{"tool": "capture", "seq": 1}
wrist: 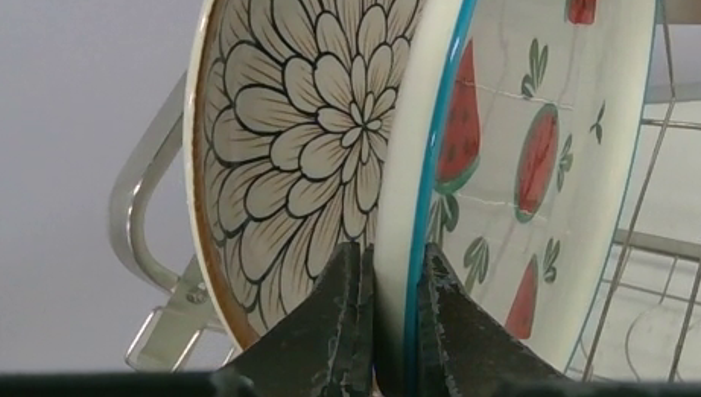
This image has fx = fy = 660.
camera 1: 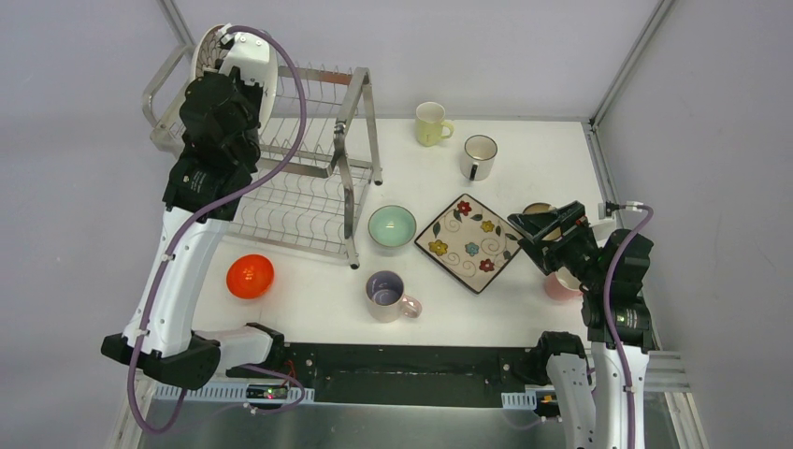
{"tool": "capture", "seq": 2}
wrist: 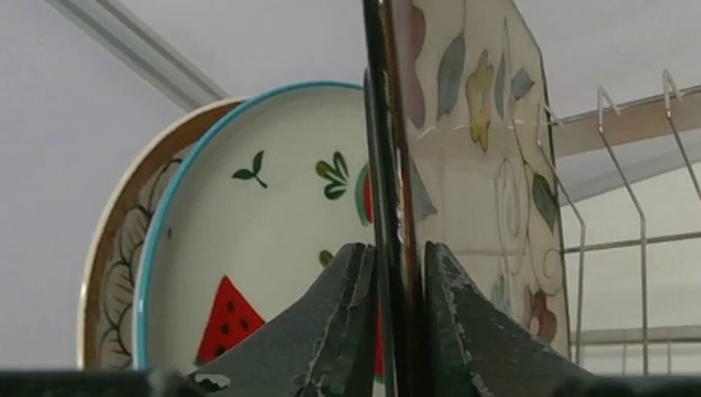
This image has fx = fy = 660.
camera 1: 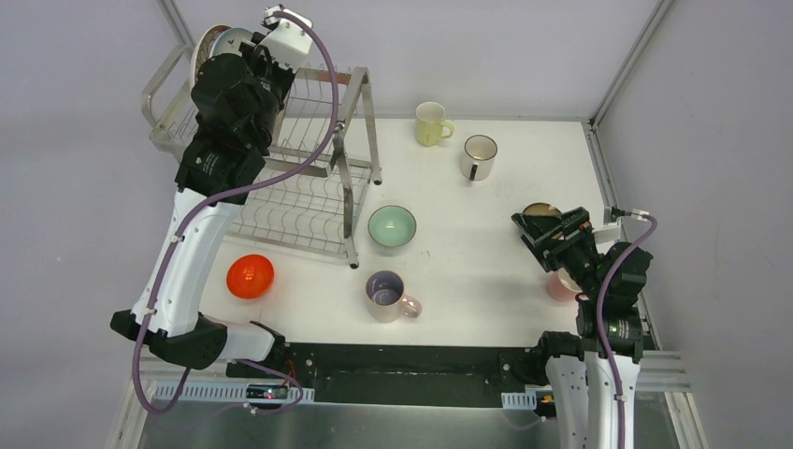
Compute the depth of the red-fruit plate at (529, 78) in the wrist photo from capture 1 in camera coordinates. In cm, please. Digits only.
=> 19.3
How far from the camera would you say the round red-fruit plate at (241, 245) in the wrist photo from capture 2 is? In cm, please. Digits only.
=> 22.7
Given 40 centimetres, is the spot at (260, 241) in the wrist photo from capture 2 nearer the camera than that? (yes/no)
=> Yes.
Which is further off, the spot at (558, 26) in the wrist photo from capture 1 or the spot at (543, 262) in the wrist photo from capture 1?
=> spot at (543, 262) in the wrist photo from capture 1
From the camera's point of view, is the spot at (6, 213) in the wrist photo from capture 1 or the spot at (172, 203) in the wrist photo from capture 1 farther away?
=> spot at (172, 203) in the wrist photo from capture 1
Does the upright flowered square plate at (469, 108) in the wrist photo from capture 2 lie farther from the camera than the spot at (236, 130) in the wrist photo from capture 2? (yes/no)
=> No.
